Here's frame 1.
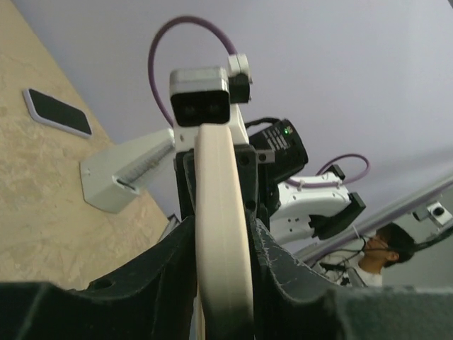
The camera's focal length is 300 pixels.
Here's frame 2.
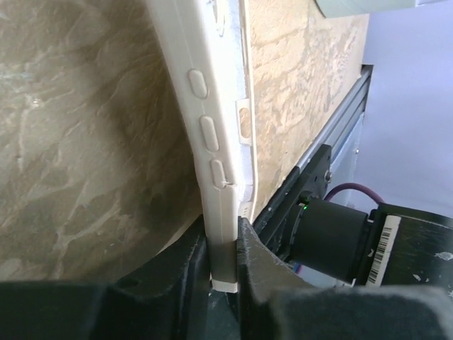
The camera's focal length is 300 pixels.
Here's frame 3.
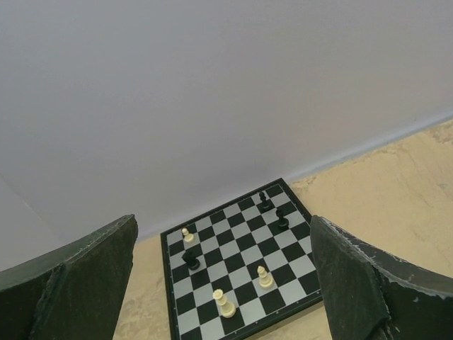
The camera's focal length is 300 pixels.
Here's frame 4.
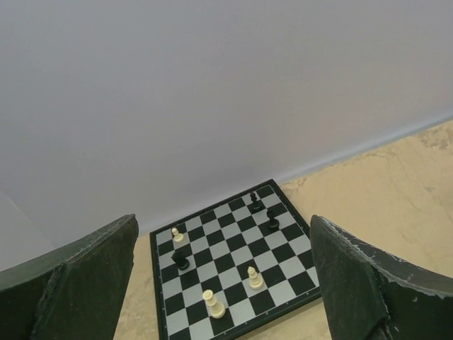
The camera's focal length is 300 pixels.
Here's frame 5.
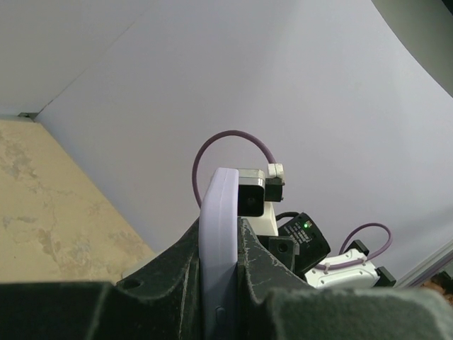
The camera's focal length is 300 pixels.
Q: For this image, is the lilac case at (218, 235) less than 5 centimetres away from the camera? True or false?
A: False
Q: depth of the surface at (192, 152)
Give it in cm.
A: 86.4 centimetres
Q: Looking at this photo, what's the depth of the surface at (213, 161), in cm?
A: 86.1 centimetres
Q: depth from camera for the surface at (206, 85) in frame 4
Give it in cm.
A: 61.3 centimetres
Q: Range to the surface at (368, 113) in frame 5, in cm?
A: 81.6 centimetres
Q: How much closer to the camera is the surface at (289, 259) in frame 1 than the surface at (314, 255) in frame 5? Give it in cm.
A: 24.7 centimetres
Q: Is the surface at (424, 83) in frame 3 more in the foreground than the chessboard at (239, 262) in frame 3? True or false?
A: False
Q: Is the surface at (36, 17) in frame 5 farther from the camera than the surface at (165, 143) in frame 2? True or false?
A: True
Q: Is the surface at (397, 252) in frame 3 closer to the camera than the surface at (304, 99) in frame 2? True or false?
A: False
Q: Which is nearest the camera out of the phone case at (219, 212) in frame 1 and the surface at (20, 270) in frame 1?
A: The phone case at (219, 212) in frame 1
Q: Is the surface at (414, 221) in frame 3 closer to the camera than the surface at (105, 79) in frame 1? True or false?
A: True
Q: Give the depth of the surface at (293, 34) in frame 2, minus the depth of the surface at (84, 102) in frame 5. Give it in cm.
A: -67.7 centimetres
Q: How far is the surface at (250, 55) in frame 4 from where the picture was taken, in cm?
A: 59.9 centimetres
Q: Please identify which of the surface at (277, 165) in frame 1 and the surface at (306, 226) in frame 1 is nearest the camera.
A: The surface at (277, 165) in frame 1
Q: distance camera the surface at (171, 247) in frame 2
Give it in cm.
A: 10.1 centimetres
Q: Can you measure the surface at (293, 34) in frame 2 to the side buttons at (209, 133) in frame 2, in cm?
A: 16.4 centimetres
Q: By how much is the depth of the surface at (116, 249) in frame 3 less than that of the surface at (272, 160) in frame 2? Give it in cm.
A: 10.5 centimetres
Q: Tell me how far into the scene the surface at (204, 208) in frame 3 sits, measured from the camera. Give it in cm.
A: 75.9 centimetres
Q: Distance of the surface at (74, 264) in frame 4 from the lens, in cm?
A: 9.2 centimetres
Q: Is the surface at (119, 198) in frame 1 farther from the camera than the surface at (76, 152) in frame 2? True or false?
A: True
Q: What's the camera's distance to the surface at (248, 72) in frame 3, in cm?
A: 61.1 centimetres
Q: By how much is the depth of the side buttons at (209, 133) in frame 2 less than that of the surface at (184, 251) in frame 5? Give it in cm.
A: 2.7 centimetres
